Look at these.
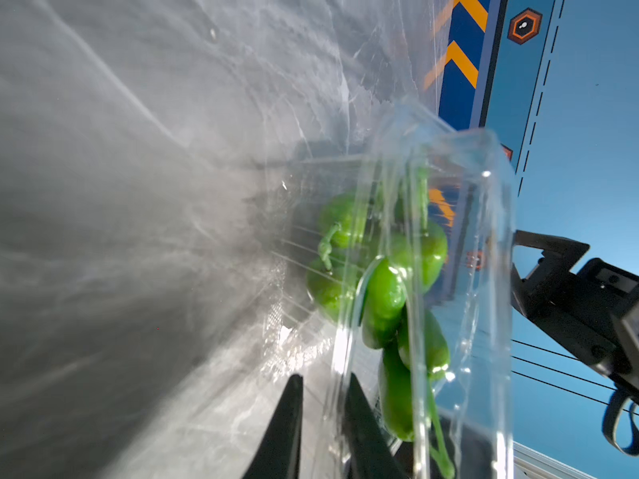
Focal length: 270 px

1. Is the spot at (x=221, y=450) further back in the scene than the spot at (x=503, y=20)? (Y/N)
N
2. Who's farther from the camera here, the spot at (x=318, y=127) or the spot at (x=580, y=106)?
spot at (x=580, y=106)
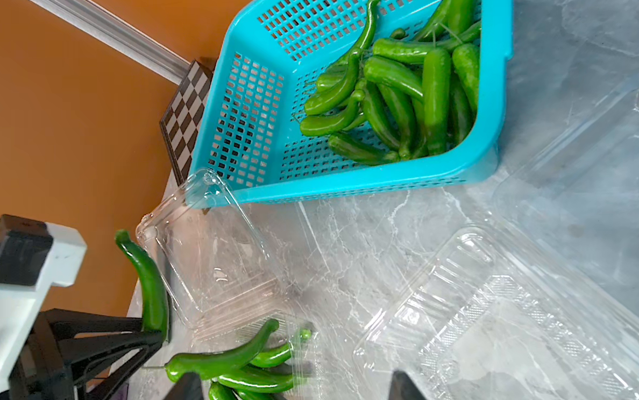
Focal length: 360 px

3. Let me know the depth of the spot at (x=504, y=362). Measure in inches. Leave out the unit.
10.2
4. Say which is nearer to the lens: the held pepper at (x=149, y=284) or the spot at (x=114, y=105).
held pepper at (x=149, y=284)
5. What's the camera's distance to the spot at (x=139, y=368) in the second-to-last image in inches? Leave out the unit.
3.0
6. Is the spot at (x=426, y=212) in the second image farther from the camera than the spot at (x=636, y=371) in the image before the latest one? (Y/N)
Y
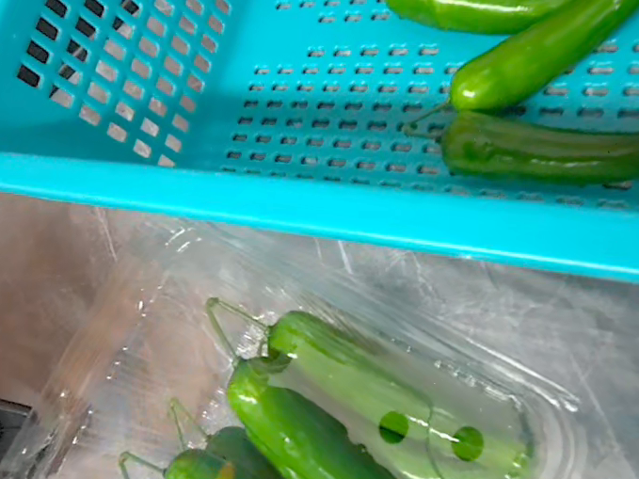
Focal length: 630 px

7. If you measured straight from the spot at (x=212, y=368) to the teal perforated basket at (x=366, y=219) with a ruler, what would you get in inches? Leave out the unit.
6.4
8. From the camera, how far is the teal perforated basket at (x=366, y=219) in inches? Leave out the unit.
6.1
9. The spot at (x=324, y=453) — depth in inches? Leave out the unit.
8.0
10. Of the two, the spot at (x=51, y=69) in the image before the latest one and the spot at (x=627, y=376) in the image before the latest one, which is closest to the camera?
spot at (x=627, y=376) in the image before the latest one
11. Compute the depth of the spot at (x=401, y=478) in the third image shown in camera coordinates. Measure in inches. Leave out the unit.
8.1
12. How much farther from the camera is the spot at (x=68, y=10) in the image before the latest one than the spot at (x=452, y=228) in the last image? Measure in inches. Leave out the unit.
19.7
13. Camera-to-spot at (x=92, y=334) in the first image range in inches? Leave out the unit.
2.5
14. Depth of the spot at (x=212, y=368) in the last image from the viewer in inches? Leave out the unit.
11.5
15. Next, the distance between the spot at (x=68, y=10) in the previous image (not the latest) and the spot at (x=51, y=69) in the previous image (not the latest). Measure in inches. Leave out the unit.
4.4
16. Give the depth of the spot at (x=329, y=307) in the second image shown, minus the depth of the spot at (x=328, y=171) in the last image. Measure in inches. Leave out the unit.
3.1
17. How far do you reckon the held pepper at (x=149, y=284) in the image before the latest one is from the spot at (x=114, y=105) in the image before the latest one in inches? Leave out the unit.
22.3
